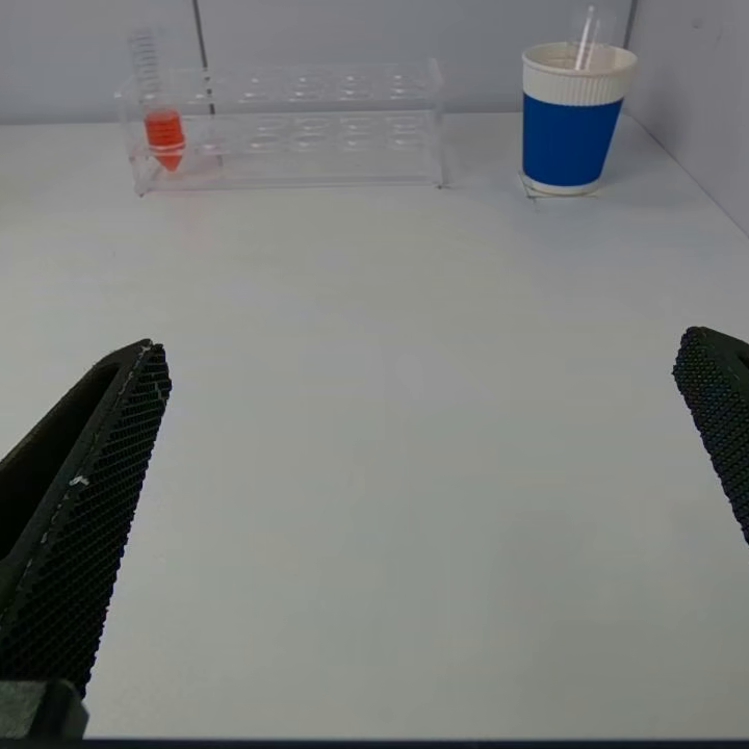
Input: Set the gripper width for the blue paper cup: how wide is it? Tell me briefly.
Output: Close to 6.4 cm.
